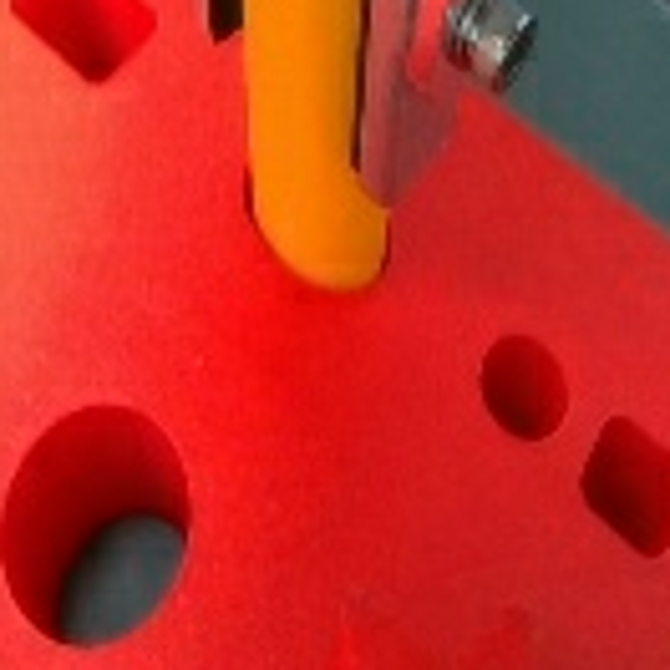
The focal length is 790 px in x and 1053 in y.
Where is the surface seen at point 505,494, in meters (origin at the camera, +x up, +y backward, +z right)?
(-0.023, -0.160, 0.033)

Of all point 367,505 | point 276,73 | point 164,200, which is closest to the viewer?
point 276,73

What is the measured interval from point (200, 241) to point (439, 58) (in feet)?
0.251

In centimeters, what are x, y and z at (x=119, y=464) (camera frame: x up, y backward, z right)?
(-2.2, -17.7, -4.8)

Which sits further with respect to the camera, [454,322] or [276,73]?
[454,322]

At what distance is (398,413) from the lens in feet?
0.540

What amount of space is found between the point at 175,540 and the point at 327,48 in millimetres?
105

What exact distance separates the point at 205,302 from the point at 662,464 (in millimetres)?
97

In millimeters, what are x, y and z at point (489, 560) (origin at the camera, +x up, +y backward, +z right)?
(-32, -155, 29)

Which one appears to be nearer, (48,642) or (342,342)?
(48,642)

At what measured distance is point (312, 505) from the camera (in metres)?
0.156

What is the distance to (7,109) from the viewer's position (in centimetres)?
18.2

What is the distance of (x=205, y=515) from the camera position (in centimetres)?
15.3

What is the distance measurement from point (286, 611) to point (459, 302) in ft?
0.204

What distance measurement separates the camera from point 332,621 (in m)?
0.148

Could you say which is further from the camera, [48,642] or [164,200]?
[164,200]

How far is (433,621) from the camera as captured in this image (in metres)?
0.150

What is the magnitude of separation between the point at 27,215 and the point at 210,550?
0.234ft

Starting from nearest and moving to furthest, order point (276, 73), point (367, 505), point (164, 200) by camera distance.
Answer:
point (276, 73) → point (367, 505) → point (164, 200)

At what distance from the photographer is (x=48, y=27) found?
0.211 metres

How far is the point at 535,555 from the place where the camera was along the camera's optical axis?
6.15 inches

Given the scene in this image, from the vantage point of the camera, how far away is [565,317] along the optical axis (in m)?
0.176

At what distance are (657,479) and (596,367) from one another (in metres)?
0.021
